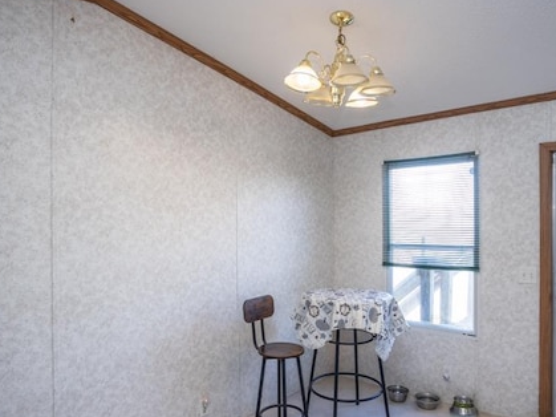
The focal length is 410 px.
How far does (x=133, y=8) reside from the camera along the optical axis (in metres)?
2.54

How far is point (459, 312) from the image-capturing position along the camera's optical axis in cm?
339

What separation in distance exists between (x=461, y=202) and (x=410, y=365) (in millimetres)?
1511

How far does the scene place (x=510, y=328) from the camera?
9.97ft

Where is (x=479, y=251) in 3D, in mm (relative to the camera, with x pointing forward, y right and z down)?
(3238, 1647, 354)

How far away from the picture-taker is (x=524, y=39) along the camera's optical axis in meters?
2.38

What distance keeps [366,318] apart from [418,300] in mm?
1072

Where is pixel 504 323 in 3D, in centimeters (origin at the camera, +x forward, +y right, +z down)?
(307, 178, 90)

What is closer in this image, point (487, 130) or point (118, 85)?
point (118, 85)

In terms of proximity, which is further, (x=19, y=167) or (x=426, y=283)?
(x=426, y=283)

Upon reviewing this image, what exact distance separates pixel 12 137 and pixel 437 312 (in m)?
3.31

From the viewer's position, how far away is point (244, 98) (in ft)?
10.9

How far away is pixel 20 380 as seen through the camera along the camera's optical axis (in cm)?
207

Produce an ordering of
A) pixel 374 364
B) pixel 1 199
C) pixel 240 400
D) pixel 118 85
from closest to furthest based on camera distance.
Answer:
1. pixel 1 199
2. pixel 118 85
3. pixel 240 400
4. pixel 374 364

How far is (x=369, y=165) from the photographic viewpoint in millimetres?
3942

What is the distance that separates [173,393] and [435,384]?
7.17 ft

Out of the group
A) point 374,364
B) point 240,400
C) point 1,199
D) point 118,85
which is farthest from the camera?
point 374,364

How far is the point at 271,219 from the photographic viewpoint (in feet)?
11.6

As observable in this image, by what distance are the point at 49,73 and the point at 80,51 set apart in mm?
229

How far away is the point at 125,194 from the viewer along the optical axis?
2526mm

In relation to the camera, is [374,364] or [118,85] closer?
[118,85]

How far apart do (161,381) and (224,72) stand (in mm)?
2227

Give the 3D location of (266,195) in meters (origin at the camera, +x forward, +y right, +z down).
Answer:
(3.48, -0.09, -0.10)
